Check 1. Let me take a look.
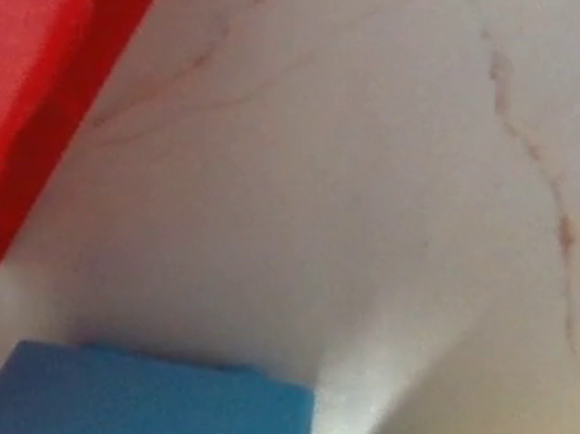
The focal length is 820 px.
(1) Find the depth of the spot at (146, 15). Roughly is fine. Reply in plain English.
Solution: Somewhere near 0.07 m.
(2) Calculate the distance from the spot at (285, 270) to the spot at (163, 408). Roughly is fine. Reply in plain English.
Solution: Approximately 0.02 m.
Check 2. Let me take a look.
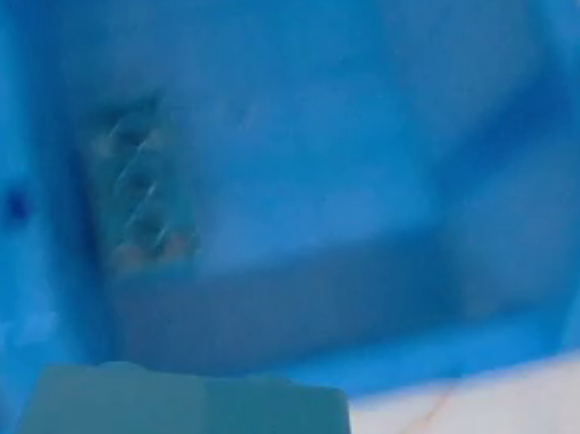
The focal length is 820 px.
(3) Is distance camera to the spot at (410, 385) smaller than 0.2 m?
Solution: No
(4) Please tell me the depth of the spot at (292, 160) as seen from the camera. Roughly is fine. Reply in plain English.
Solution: Estimated at 0.31 m.
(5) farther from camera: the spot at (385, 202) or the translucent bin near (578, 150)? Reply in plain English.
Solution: the spot at (385, 202)
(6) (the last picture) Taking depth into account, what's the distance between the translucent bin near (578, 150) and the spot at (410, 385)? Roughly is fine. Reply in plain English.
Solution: Just about 0.08 m.
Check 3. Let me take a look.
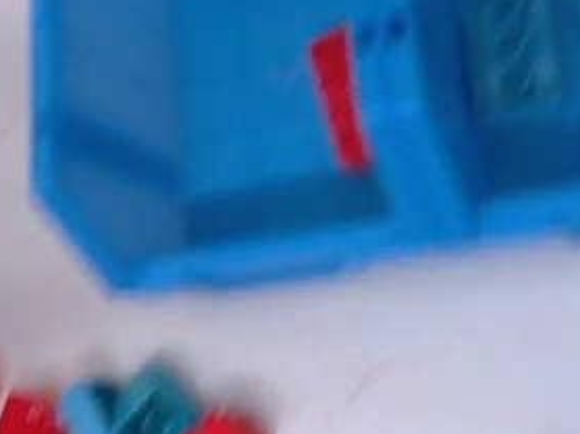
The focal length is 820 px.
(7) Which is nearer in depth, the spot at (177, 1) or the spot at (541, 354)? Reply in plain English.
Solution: Looks like the spot at (541, 354).
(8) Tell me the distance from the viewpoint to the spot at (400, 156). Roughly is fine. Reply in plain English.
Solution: I'd say 0.29 m.
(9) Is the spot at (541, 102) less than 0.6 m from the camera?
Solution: Yes
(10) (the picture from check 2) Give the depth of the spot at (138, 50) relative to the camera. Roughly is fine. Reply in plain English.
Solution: Roughly 0.31 m.
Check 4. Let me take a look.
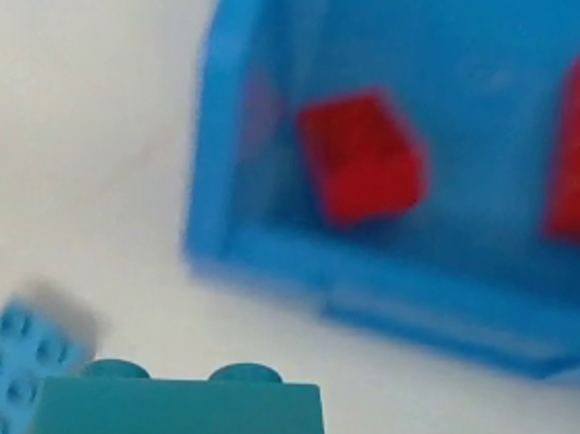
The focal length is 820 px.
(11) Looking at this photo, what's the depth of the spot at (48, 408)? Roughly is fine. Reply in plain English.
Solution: That's 0.08 m.
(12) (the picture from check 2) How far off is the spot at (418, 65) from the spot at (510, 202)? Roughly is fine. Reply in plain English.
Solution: Somewhere around 0.07 m.
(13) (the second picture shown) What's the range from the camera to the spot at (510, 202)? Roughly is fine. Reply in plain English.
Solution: Its depth is about 0.26 m.
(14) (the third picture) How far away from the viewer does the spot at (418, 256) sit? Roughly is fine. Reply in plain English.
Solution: The depth is 0.38 m.
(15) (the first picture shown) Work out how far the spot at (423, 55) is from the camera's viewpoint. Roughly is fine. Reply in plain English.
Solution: 0.07 m from the camera.
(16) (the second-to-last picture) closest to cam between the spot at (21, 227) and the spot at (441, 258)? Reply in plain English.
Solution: The spot at (441, 258), I think.
